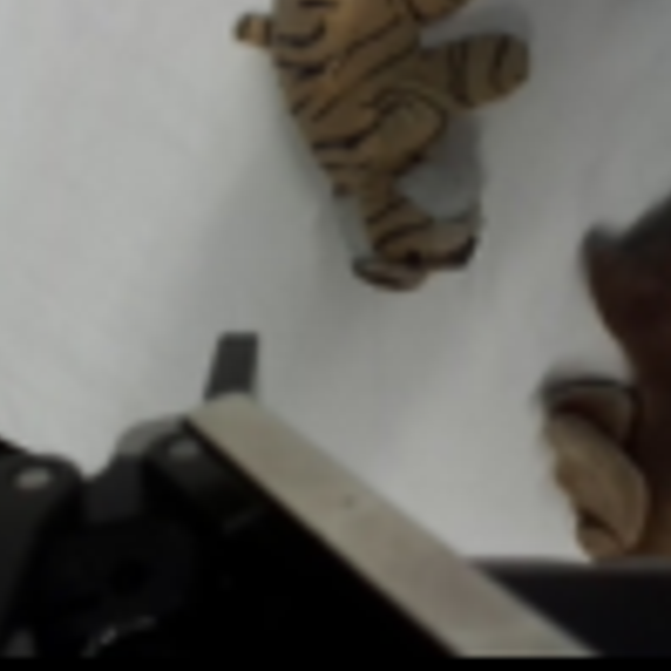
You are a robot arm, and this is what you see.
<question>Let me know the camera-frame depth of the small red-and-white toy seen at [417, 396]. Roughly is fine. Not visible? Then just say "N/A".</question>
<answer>N/A</answer>
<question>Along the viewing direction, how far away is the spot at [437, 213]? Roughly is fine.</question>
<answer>Depth: 324 mm.</answer>
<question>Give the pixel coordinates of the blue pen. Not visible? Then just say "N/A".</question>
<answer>N/A</answer>
